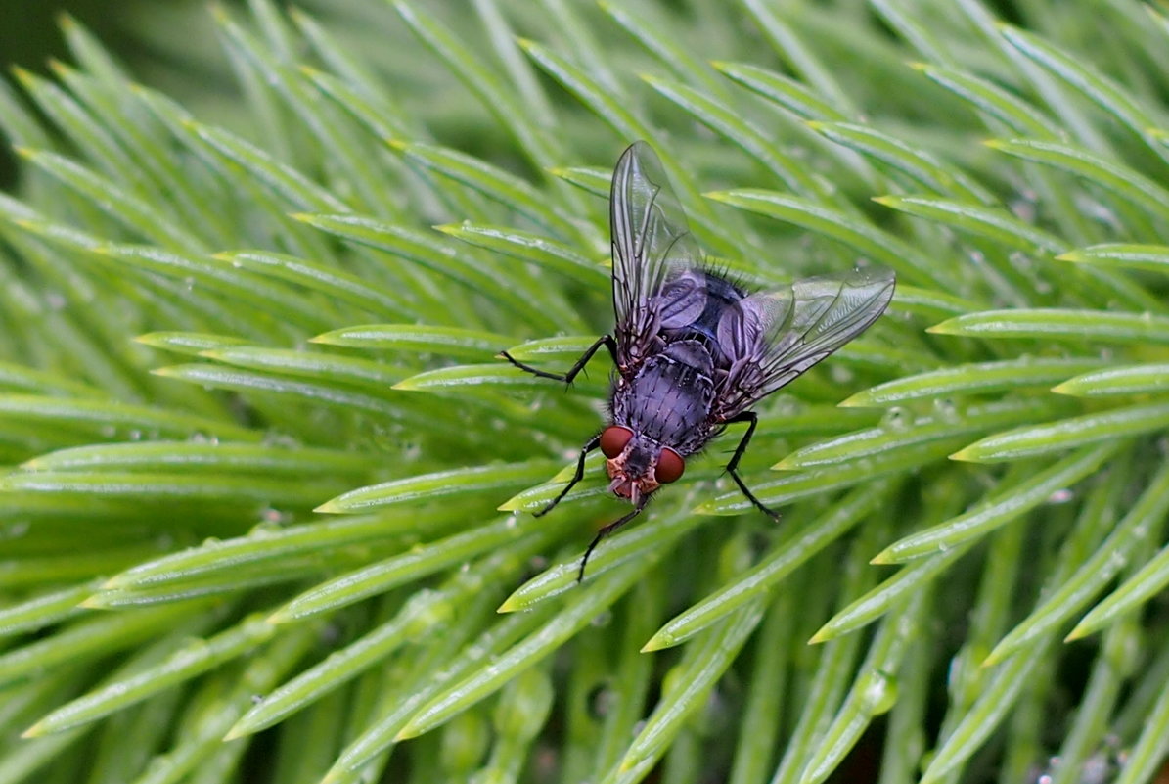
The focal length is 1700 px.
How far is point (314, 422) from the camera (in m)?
0.07
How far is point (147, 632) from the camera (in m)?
0.07
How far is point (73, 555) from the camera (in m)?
0.07
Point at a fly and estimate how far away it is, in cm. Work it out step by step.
Pixel: (698, 342)
Edges: (579, 580), (726, 279)
Size in pixels = sqrt((726 - 579)**2 + (580 - 279)**2) = 335 px
True size ~ 1.4 cm
Depth = focal length * true size / size in pixels = 1700 * 1.4 / 335 = 7.1 cm
